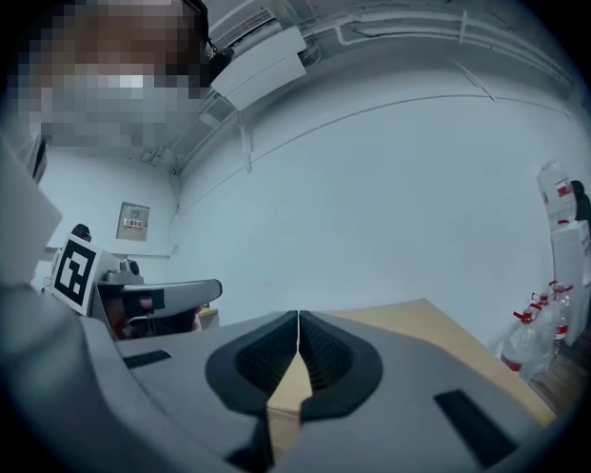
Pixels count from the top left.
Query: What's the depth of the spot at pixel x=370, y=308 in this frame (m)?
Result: 0.71 m
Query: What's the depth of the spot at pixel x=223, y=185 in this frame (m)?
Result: 1.56 m
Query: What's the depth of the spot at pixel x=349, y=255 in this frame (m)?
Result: 0.84 m
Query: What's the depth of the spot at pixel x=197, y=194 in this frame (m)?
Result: 1.83 m
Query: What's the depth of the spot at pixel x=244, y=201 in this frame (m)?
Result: 1.34 m
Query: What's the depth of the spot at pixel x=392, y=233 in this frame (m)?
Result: 0.75 m
